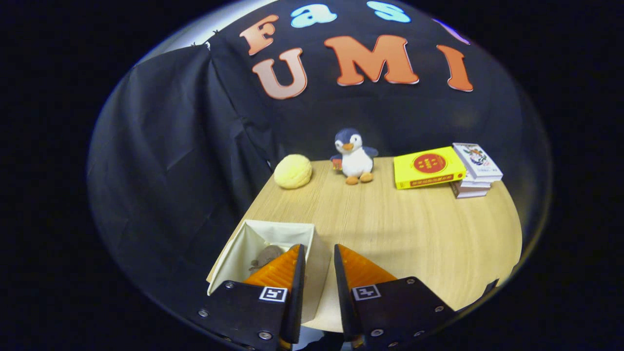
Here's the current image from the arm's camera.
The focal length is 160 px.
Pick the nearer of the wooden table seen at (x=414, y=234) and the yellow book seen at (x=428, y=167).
wooden table
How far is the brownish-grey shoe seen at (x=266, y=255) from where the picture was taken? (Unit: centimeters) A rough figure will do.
37
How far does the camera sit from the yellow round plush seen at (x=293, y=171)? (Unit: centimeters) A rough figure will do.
64
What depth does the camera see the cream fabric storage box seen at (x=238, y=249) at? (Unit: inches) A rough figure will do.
13
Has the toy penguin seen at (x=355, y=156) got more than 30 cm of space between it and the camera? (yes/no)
Yes
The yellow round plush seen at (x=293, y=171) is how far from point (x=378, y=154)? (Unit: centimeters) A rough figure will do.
46
